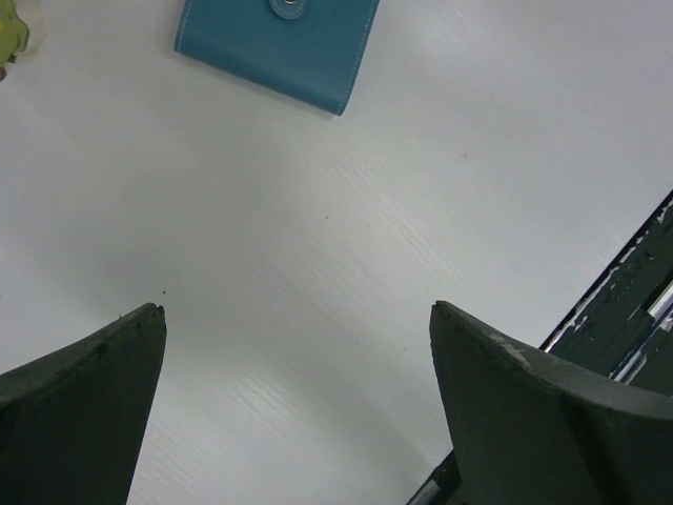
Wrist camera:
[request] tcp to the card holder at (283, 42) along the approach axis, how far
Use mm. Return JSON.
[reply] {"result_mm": 177}
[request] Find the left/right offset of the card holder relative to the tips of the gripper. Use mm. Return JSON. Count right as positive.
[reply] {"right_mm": -7}
